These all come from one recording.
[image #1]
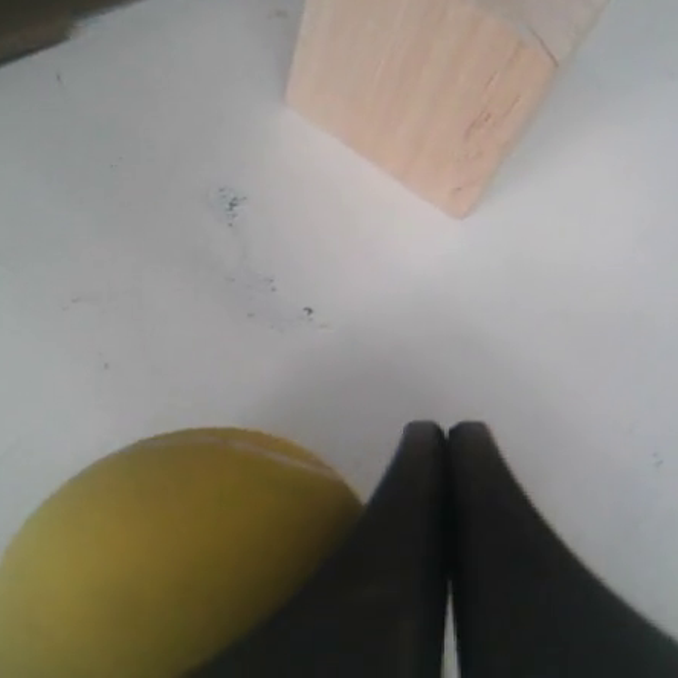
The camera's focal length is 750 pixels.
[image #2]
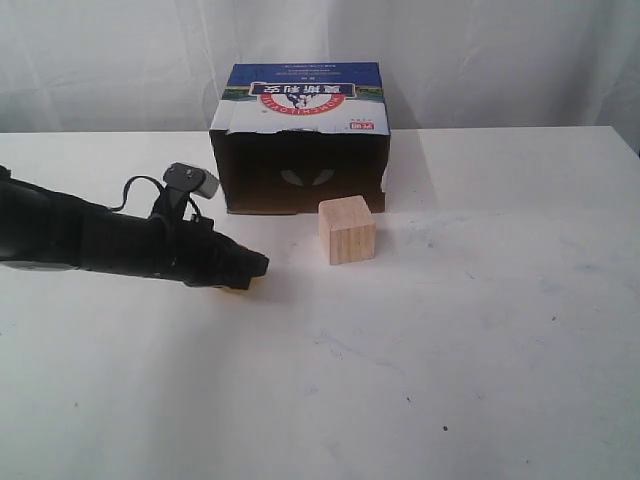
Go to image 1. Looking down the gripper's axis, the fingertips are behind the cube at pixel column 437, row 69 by 8.3 cm.
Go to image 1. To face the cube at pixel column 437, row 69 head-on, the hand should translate 0.1 cm left and 5.6 cm up.
